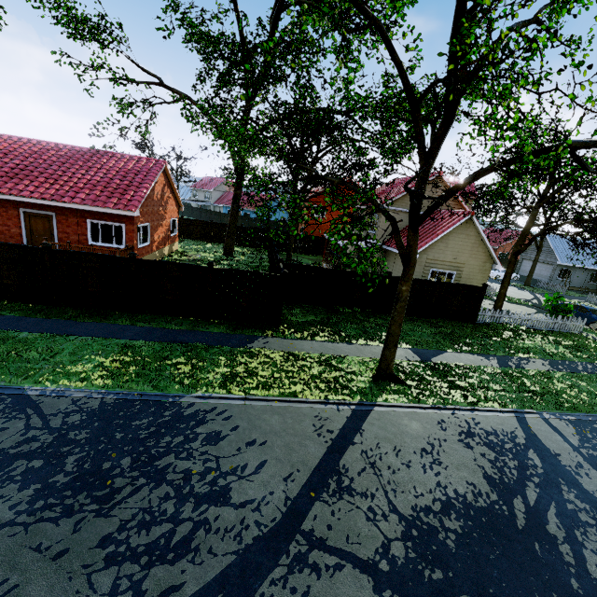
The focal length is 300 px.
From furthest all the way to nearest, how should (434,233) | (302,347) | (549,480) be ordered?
(434,233) > (302,347) > (549,480)

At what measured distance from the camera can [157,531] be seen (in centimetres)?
496

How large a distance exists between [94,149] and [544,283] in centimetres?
4971

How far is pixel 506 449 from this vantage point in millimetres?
8156

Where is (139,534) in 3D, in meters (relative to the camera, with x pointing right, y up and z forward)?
(-2.60, -3.85, 4.88)

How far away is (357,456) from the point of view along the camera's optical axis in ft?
23.4

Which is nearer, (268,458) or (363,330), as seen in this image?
(268,458)

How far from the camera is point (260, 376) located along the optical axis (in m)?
9.75

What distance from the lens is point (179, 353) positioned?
406 inches

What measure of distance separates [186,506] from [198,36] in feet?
97.3

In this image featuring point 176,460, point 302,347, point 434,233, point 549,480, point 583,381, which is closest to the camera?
point 176,460

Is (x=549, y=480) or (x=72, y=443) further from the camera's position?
(x=549, y=480)

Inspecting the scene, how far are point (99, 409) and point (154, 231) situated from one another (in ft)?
53.4

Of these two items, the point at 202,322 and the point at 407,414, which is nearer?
the point at 407,414

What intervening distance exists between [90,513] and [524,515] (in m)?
8.40

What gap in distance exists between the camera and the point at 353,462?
22.8 ft

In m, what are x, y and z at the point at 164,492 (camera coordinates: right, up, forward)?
(-2.52, -3.64, 5.62)

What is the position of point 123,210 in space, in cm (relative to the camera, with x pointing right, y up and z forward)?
(-970, 489, 1655)

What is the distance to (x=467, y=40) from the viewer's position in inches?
217

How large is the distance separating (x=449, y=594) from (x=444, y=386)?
272 inches

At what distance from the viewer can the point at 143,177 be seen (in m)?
18.9

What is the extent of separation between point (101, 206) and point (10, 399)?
1235 cm

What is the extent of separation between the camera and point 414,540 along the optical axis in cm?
542
